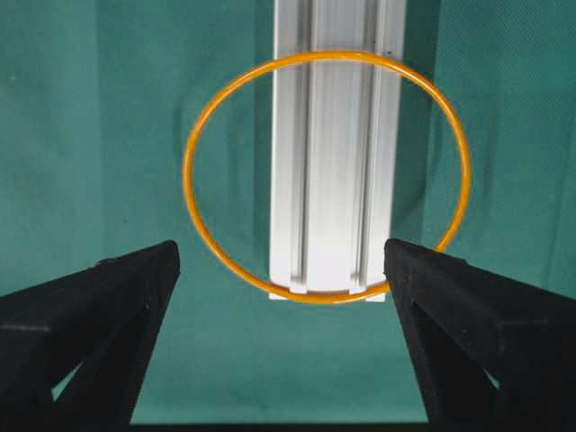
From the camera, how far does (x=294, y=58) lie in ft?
0.894

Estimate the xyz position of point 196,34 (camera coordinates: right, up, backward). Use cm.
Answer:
(-4.3, 9.4, -28.8)

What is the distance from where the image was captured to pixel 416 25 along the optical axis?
0.960 feet

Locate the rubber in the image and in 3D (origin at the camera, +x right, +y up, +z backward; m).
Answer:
(193, 148), at (-0.047, 0.039, -0.305)

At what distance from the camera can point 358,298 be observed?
317mm

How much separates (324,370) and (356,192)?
0.131 metres

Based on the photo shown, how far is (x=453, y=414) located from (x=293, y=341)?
24.9 cm

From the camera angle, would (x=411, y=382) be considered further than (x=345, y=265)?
Yes

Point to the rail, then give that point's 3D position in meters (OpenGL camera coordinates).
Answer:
(335, 145), at (0.025, 0.039, -0.288)

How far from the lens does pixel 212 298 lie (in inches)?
13.88

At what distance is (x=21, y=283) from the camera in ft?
1.117

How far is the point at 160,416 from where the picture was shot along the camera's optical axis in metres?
0.377

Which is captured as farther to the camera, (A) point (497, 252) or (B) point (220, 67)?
(A) point (497, 252)

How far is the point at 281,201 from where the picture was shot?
0.982ft

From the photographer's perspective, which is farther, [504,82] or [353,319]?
[353,319]

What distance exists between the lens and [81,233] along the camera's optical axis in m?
0.332

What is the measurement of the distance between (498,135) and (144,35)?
0.193m

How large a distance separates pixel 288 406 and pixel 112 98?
0.217 meters

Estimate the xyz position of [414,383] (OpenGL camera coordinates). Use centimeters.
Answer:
(8.3, -10.2, -37.4)
